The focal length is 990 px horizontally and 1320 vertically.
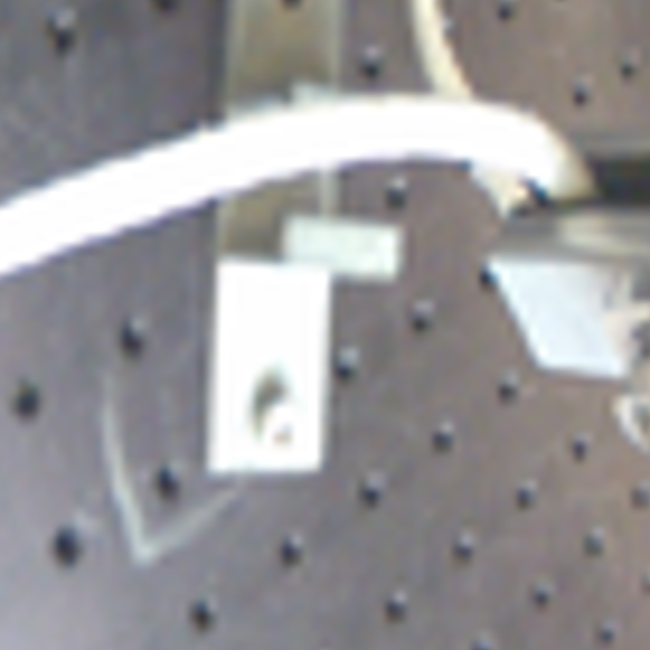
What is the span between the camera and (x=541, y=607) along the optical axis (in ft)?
0.884

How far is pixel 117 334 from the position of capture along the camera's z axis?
0.638 ft

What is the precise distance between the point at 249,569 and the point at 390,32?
99mm

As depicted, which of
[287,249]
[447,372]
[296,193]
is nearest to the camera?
[287,249]

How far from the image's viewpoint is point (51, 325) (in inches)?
7.31

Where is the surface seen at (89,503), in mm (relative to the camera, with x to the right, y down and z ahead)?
(-47, 27, 191)

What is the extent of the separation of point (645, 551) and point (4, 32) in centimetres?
22.1

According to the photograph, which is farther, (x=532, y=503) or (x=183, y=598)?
(x=532, y=503)

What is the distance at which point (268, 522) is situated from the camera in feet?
0.709

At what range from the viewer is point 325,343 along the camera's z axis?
222 millimetres

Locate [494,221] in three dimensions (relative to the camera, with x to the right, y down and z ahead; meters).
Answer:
(0.044, -0.020, 0.253)

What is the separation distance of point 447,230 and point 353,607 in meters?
0.073

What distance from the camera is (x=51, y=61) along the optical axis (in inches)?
7.22

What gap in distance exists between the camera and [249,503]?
213 mm

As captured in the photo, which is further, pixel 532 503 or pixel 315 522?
pixel 532 503

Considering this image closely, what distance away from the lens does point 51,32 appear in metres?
0.184

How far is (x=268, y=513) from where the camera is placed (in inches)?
8.51

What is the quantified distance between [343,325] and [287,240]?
4.2 centimetres

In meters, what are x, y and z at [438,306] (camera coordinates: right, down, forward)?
(0.028, -0.003, 0.242)

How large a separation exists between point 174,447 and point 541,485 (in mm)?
112

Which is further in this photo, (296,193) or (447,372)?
(447,372)

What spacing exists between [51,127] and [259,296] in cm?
5.2

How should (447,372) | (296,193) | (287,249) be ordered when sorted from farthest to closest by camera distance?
(447,372) > (296,193) > (287,249)
